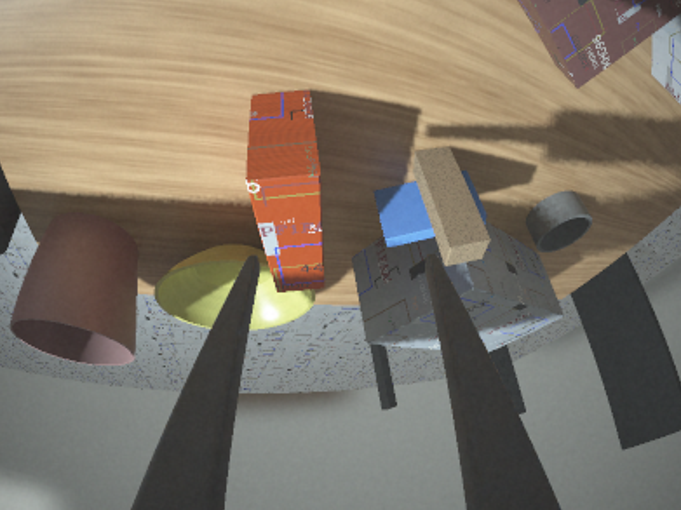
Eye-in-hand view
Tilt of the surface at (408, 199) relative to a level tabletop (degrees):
90
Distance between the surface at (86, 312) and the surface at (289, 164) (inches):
6.3
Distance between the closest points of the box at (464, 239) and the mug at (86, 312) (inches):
8.1
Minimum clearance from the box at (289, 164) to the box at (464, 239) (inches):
2.5
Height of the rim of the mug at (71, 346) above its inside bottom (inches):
3.3
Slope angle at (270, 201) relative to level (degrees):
0
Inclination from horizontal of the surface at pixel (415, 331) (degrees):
1
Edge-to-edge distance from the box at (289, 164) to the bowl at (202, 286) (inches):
0.4
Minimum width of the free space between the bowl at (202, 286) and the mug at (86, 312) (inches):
0.5
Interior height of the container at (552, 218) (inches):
0.9
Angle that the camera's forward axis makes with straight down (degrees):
59
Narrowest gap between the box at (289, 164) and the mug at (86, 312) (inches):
4.2
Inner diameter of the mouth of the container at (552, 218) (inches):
2.1
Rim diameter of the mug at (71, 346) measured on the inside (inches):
3.6
